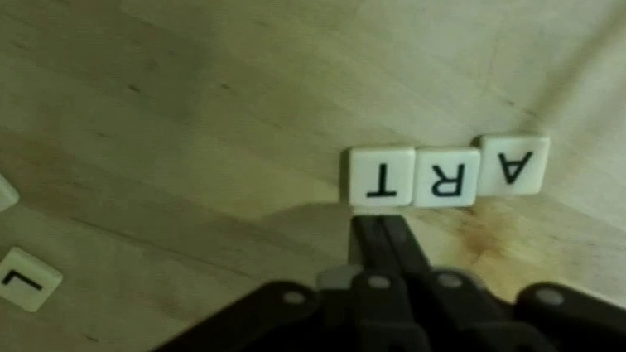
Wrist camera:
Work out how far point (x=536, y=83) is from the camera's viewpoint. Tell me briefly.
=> About 173 millimeters from the camera.
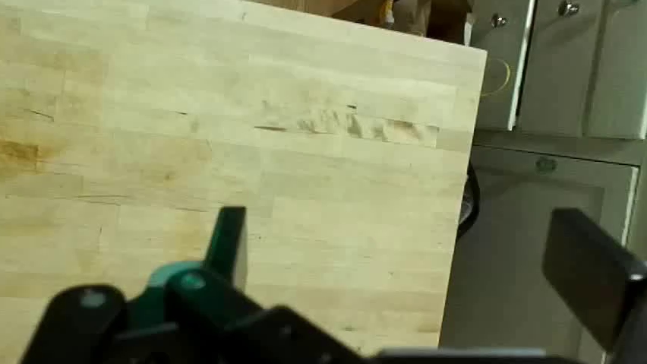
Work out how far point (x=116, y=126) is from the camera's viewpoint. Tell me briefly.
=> About 503 millimeters from the camera.
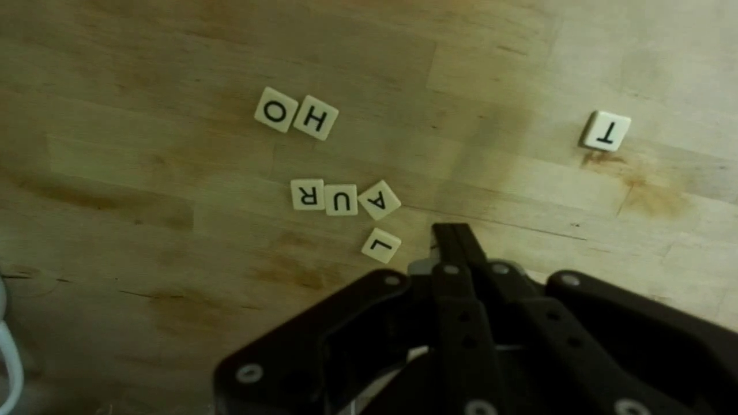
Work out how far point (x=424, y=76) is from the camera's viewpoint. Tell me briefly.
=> About 218 millimeters from the camera.
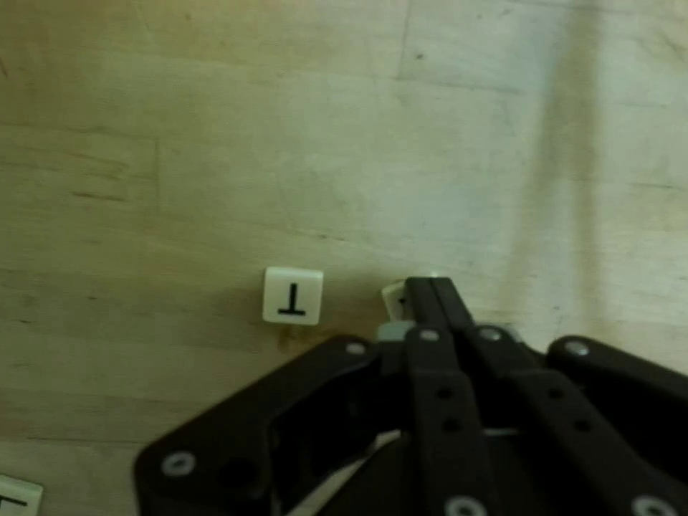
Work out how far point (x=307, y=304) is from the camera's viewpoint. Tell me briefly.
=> About 171 millimeters from the camera.
